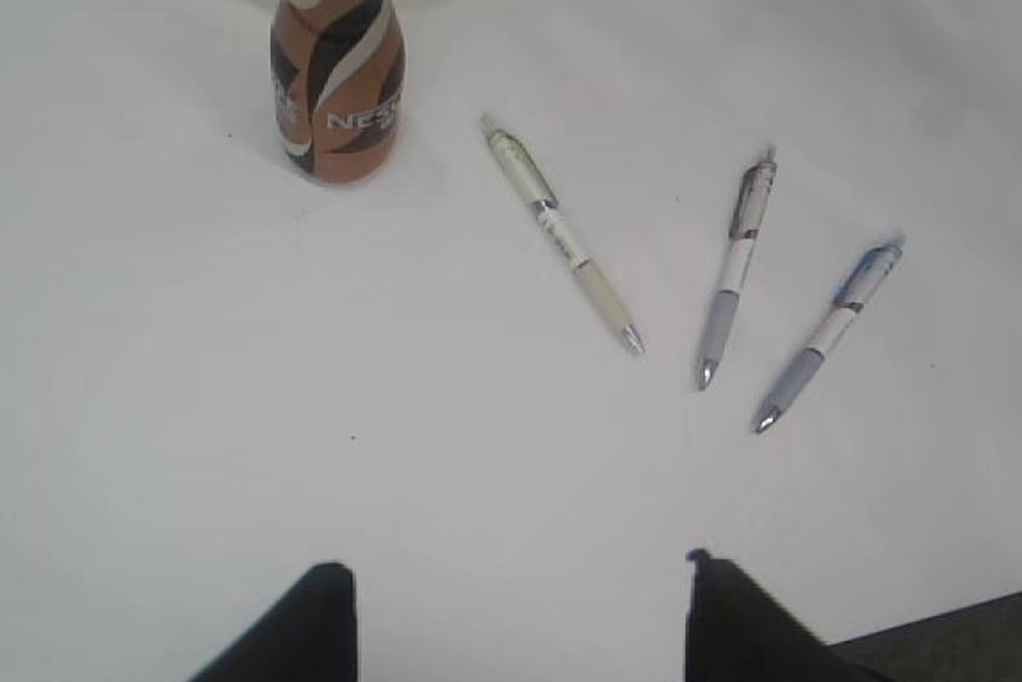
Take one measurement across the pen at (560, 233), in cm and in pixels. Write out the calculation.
Real size ≈ 15.0 cm
Opposite edges: (485, 114), (636, 353)
Size in pixels = √((636 - 485)² + (353 - 114)²) = 283 px
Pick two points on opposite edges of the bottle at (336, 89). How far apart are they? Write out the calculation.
Real size ≈ 5.3 cm
Opposite edges: (275, 89), (401, 89)
Size in pixels = 401 - 275 = 126 px
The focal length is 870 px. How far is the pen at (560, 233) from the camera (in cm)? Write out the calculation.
Distance = focal length · real size / size in pixels = 870 · 15.0 / 283 = 46.1 cm
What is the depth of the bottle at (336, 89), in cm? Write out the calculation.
Distance = focal length · real size / size in pixels = 870 · 5.3 / 126 = 36.6 cm
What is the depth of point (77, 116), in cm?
42.3
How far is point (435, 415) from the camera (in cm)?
42.4
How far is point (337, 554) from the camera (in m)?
0.401
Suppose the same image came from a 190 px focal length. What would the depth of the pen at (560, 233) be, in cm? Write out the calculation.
Distance = focal length · real size / size in pixels = 190 · 15.0 / 283 = 10.1 cm
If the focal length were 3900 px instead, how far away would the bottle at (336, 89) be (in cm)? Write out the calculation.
Distance = focal length · real size / size in pixels = 3900 · 5.3 / 126 = 164.0 cm
